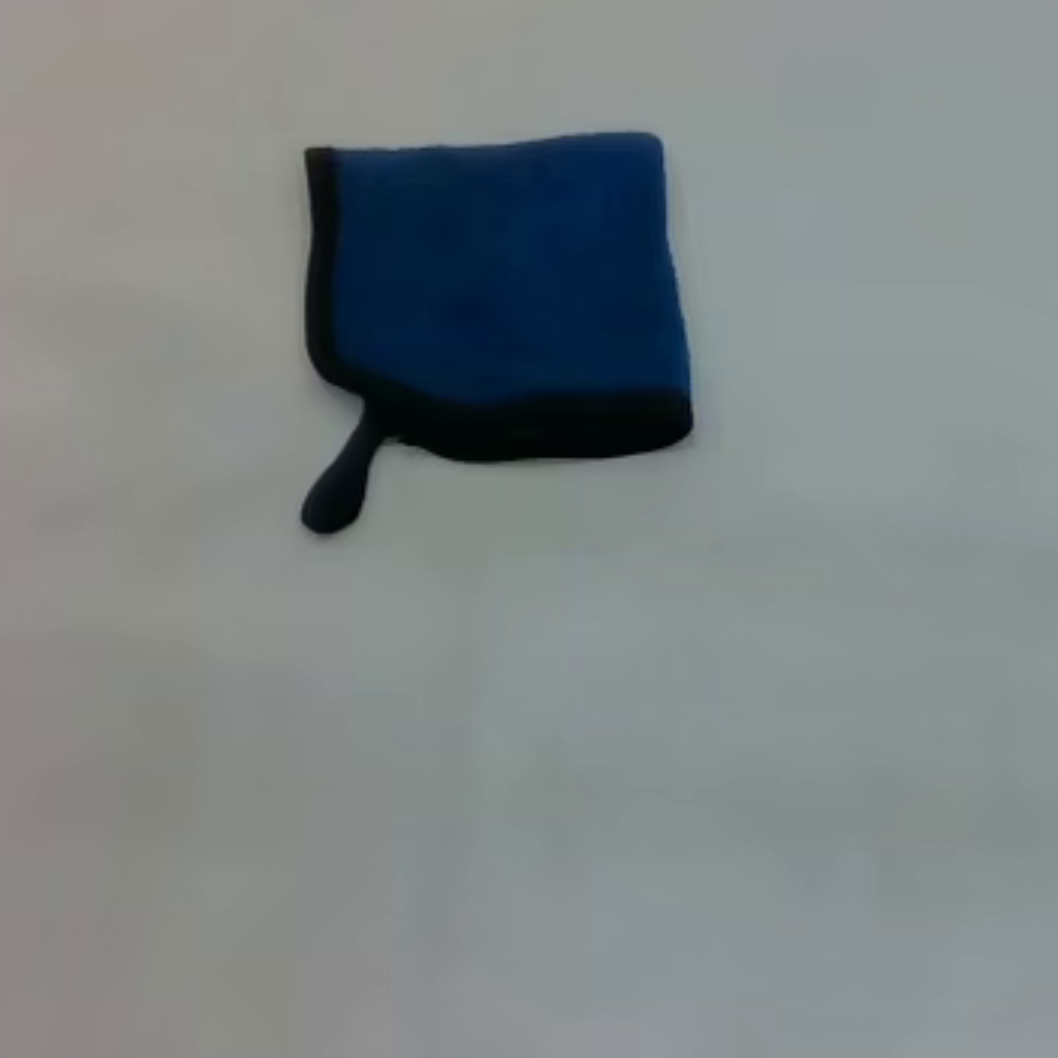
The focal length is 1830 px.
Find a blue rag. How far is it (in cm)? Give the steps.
Pixel: (492, 287)
Edges: (308, 341), (681, 321)
Span in the image = sqrt((681 - 308)^2 + (341 - 321)^2) = 374 px
Physical span ≈ 11.3 cm
Depth = focal length * physical span / span in the image = 1830 * 11.3 / 374 = 55.3 cm
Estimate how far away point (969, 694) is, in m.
0.518
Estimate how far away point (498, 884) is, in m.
0.483
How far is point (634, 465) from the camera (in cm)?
54.8
